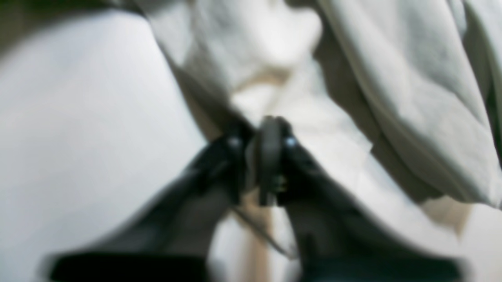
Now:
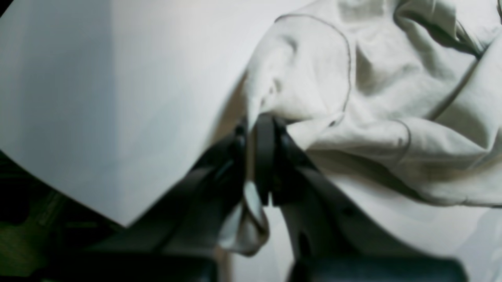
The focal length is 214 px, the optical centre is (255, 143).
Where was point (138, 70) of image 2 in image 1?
out of view
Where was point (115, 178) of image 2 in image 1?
out of view
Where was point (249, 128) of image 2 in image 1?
moved
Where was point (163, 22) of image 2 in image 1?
out of view
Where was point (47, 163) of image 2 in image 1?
out of view
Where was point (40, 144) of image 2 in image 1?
out of view
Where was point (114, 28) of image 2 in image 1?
out of view
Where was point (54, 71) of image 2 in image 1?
out of view
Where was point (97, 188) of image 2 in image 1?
out of view
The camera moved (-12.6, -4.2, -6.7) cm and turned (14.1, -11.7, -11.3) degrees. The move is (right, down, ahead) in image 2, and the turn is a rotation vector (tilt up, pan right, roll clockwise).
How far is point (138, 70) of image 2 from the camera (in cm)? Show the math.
In image 1: out of view, so can't triangulate
Depth ≈ 15.4 cm
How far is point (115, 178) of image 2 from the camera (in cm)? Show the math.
In image 1: out of view, so can't triangulate
Depth ≈ 14.0 cm
